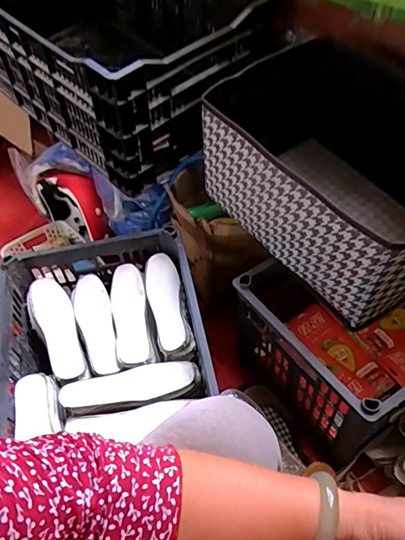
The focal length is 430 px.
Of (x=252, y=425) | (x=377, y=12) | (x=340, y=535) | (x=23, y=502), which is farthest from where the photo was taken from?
(x=377, y=12)

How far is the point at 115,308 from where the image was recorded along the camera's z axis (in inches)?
33.55

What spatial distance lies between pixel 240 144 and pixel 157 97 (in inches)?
8.07

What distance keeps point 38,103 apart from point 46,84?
75mm

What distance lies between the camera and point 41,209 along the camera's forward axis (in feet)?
4.243

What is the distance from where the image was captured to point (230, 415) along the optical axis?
37.4 cm

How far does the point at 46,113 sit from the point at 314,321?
734 mm

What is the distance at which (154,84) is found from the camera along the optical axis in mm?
833

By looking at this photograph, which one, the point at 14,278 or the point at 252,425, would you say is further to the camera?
the point at 14,278

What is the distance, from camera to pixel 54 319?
2.780ft

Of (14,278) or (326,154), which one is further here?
(326,154)

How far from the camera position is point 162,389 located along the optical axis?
703mm

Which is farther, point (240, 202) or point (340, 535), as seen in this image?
point (240, 202)

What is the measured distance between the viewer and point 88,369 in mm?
752

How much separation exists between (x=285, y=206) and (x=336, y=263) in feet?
0.379

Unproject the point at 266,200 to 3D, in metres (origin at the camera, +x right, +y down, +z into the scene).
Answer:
(0.101, -0.095, 0.721)

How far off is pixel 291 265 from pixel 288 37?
1.703 feet

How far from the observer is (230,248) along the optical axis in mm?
902

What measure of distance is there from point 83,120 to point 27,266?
0.305 metres

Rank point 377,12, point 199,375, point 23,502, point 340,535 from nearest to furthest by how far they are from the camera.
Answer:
point 23,502
point 340,535
point 199,375
point 377,12

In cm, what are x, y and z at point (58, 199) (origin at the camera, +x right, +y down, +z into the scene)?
(-38.3, -16.2, 123.6)

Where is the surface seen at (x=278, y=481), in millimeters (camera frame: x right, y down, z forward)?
(59, 162, 296)

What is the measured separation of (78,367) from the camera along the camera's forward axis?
80.9 cm
